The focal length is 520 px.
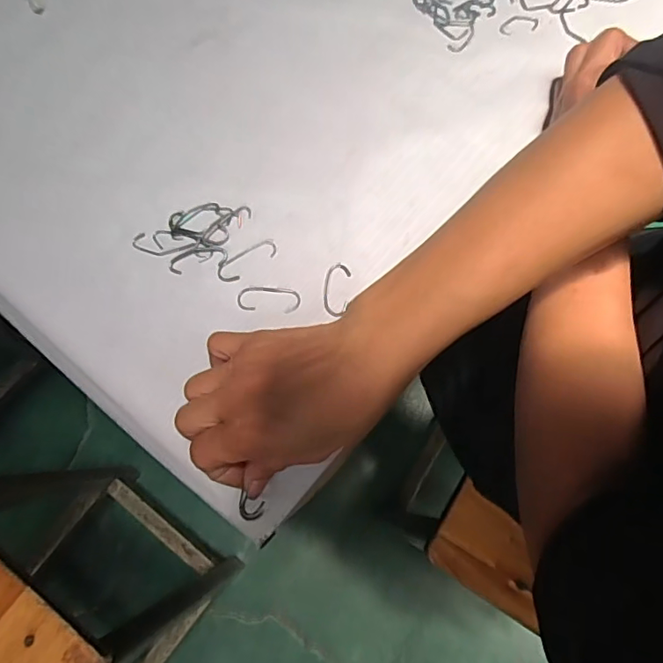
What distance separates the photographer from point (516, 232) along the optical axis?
22.7cm

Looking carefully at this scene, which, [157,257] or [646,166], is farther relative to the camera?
[157,257]

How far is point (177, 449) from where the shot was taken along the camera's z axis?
1.038 feet

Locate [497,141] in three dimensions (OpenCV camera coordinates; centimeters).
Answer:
(11.9, -13.7, 37.7)

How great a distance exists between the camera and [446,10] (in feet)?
1.34

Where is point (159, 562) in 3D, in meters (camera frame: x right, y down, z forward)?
(-0.307, 0.413, 0.936)

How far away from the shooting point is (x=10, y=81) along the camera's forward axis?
39.4 cm

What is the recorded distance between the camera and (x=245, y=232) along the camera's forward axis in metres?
0.36

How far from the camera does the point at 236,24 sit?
396 mm

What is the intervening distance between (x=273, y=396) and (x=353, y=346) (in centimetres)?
4.6

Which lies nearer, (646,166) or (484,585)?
(646,166)

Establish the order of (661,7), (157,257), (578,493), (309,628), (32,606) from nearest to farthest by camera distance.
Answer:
(578,493)
(157,257)
(661,7)
(32,606)
(309,628)

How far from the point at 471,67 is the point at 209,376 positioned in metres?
0.30

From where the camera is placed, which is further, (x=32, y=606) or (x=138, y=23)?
(x=32, y=606)

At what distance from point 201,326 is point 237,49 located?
213 mm

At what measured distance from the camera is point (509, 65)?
1.302 ft

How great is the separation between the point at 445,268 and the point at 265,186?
7.09 inches

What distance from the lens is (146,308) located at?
0.34 m

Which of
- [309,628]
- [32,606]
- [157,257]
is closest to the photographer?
[157,257]

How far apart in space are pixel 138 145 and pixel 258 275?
0.14 metres

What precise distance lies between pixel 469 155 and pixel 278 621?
92.5 cm

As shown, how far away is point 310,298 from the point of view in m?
0.35

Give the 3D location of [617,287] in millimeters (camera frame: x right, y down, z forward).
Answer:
(155, -24, 284)
